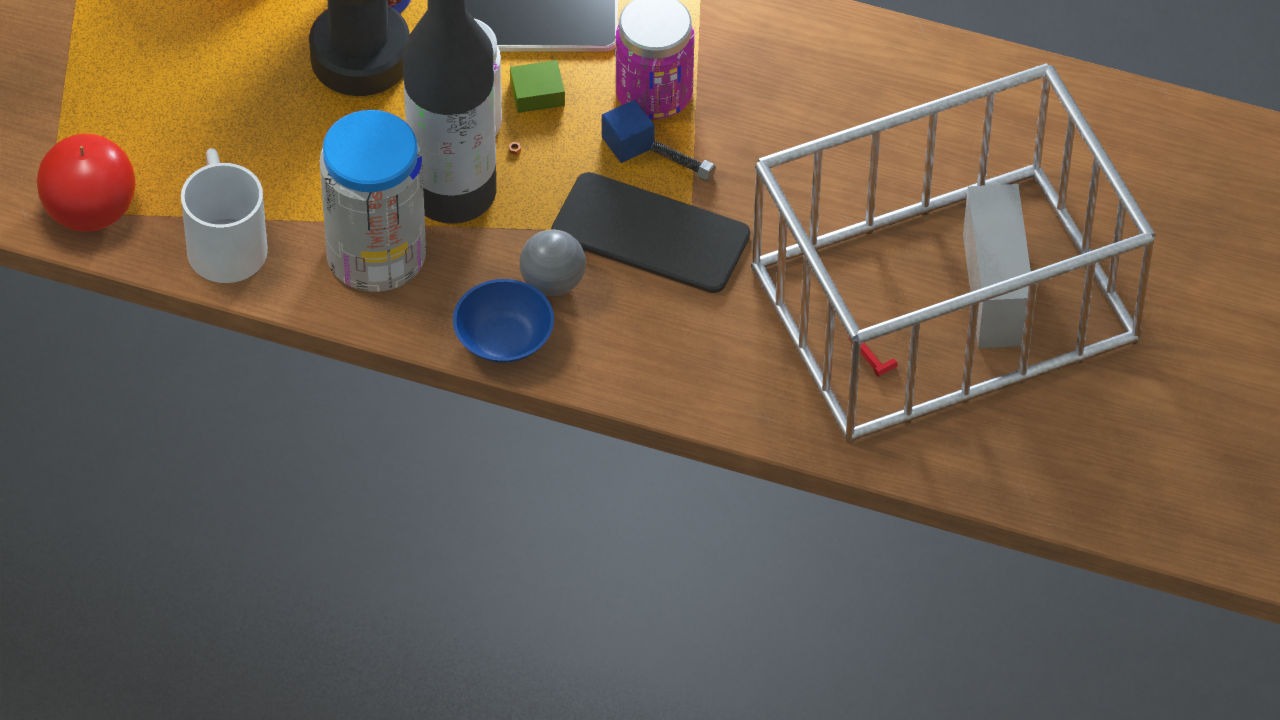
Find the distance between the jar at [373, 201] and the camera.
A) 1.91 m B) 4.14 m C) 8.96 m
B) 4.14 m
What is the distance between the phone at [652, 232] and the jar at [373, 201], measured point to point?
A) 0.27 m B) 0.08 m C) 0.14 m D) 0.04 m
A) 0.27 m
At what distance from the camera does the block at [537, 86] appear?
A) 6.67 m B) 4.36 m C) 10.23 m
B) 4.36 m
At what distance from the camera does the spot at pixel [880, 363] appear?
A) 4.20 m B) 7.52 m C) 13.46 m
A) 4.20 m
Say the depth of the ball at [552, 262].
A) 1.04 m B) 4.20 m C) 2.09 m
B) 4.20 m
